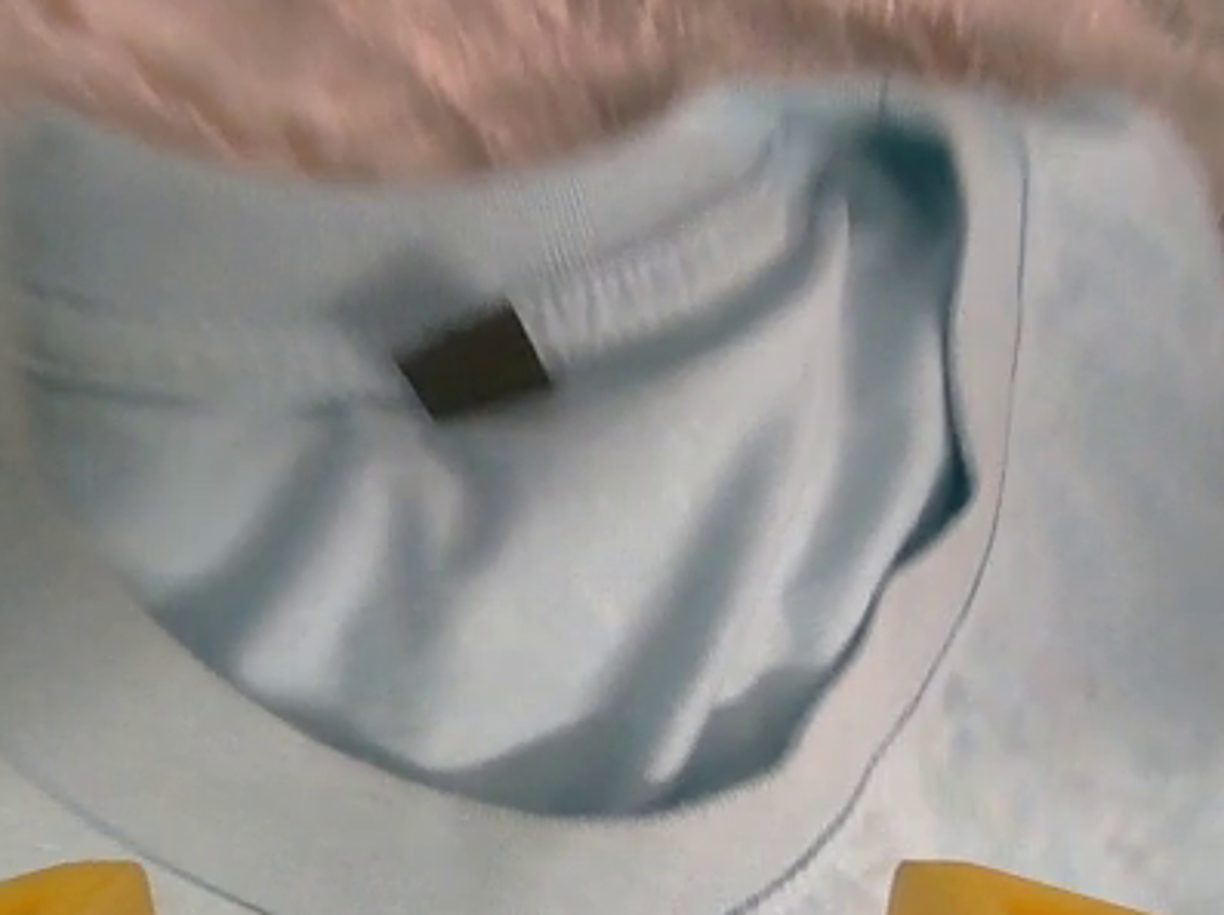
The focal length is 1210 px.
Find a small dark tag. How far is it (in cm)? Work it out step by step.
Pixel: (482, 365)
Endpoints: (419, 398), (532, 342)
Size in the image = sqrt((532 - 419)^2 + (398 - 342)^2) = 126 px
Physical size ≈ 1.6 cm
Depth = focal length * physical size / size in the image = 1210 * 1.6 / 126 = 15.4 cm
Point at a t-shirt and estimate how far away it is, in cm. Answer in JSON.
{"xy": [553, 568], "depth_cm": 15.6}
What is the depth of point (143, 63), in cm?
14.5
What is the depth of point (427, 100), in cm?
16.3
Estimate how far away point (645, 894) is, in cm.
15.6
